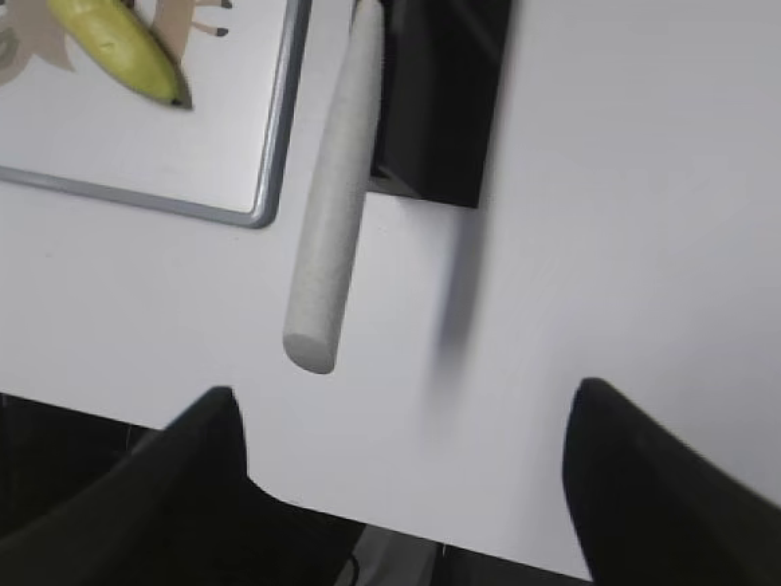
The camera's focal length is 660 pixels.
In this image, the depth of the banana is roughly 35 centimetres.
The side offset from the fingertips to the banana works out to 15 centimetres to the left.
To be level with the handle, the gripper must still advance 12 centimetres.
